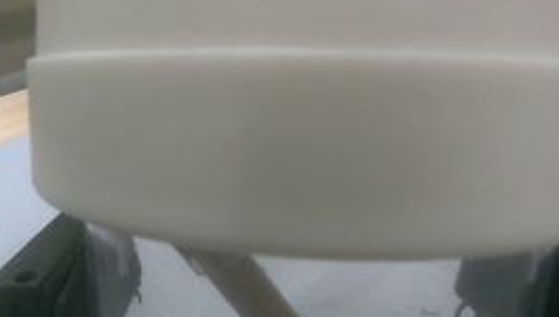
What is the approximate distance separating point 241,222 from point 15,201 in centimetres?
19.3

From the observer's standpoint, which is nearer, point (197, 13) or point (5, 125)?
point (197, 13)

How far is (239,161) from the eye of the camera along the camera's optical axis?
46 millimetres

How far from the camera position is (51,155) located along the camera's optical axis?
0.191 ft

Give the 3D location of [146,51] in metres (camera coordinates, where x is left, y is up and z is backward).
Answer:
(0.014, 0.011, -0.049)

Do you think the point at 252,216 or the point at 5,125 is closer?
the point at 252,216

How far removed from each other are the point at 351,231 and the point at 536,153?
21 millimetres

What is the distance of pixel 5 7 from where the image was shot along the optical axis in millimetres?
1231

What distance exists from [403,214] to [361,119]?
11mm

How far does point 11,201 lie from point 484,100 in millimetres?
211

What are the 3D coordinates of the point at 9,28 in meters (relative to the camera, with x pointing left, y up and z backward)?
(0.758, 0.364, -1.258)

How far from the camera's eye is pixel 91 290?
7.0cm

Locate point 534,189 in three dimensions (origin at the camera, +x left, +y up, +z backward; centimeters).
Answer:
(-2.7, -0.3, -5.0)

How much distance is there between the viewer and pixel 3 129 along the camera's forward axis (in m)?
0.292

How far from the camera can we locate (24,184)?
211mm

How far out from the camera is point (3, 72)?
128.5 cm

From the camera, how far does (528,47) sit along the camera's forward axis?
49 millimetres

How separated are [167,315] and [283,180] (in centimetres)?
2.8

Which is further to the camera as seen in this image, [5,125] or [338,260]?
[5,125]

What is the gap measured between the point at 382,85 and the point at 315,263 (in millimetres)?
21

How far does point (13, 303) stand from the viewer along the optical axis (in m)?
0.061
